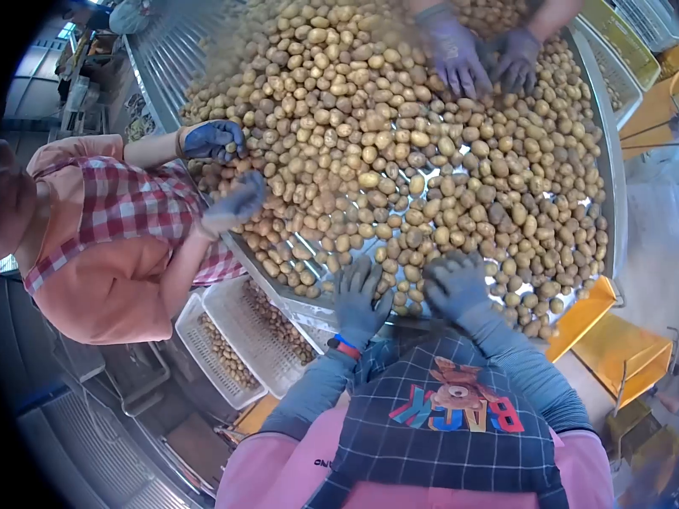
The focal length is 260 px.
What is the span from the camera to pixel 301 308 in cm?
55.6

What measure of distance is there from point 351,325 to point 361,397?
0.211 m

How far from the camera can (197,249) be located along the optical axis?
435 mm

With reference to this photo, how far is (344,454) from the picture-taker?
0.192m

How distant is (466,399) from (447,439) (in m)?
0.065

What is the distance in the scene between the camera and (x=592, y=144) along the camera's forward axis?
0.316 metres

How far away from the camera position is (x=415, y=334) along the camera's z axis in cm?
45.4

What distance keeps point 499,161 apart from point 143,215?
656 mm

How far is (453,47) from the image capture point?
11.65 inches

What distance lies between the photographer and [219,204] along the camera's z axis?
425 millimetres

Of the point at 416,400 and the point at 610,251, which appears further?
the point at 610,251

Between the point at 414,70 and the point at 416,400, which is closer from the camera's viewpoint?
the point at 416,400

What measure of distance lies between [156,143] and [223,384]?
3.811 feet

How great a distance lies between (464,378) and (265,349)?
3.342 feet

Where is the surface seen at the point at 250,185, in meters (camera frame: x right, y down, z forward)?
(-0.162, -0.121, 0.439)

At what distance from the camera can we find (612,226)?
33.0 cm

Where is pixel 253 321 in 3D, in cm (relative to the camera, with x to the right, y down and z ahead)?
(-41.9, 32.1, 118.9)

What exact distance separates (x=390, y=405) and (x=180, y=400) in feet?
8.775

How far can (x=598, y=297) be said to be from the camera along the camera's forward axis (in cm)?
50.6

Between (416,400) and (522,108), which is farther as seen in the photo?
(522,108)

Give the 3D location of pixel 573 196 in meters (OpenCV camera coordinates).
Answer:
(0.467, -0.115, 0.358)
